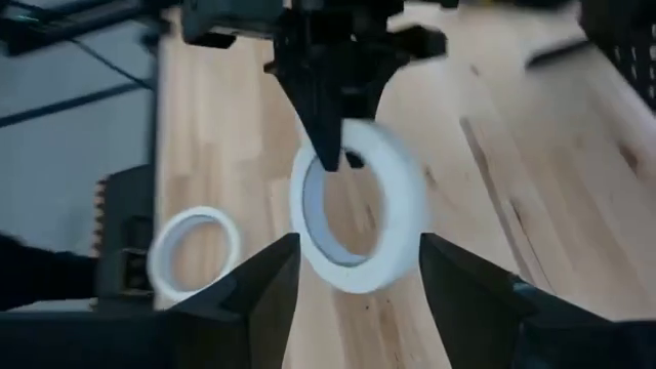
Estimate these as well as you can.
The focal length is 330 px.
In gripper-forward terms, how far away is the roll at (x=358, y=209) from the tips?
0.223 m
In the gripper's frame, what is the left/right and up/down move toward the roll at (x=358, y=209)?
0.021 m to the right, 0.090 m down
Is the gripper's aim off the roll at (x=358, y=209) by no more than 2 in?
no
